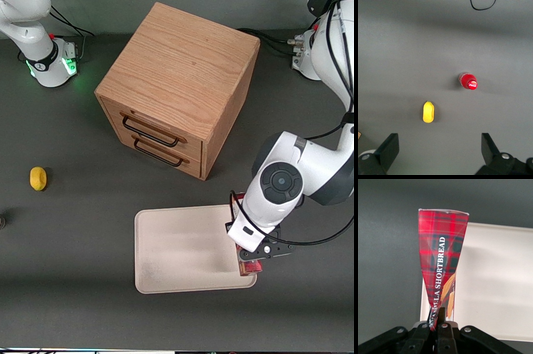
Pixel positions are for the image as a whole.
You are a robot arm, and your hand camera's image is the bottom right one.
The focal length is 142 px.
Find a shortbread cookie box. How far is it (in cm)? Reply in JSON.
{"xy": [440, 263], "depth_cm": 11.4}
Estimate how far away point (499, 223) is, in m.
0.322
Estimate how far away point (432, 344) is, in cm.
11.9
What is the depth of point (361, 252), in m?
0.326
